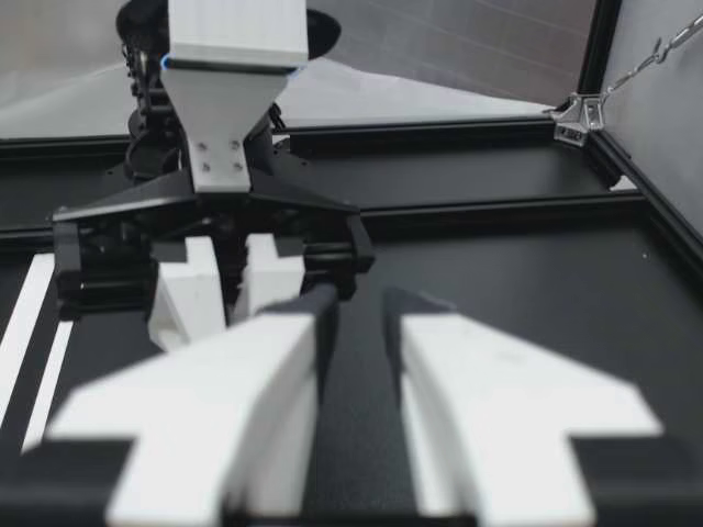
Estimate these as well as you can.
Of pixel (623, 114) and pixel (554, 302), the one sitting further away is pixel (623, 114).
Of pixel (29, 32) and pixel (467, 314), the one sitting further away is pixel (29, 32).
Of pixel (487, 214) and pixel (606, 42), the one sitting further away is pixel (606, 42).
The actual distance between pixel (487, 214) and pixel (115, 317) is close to 0.35 m.
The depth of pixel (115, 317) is 0.55 m.
